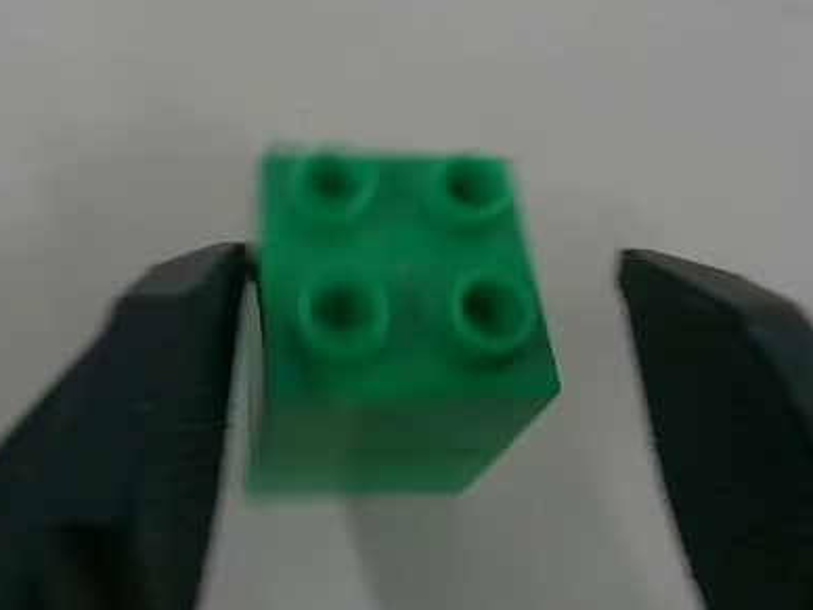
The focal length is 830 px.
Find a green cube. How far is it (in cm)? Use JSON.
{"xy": [399, 317], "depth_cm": 8.9}
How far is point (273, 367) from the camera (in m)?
0.09
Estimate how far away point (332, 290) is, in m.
0.09
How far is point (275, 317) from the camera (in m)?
0.09
